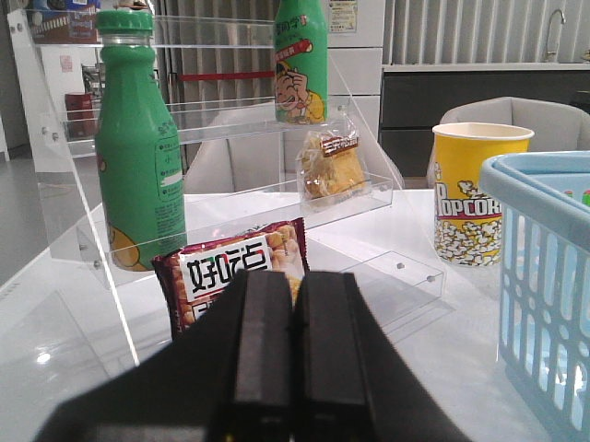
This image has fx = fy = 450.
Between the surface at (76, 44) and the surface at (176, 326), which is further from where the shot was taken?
the surface at (76, 44)

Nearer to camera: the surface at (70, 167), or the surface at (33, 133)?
the surface at (70, 167)

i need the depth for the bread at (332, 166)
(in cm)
50.8 cm

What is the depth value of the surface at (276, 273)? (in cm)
11.6 cm

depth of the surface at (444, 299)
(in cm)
53.1 cm

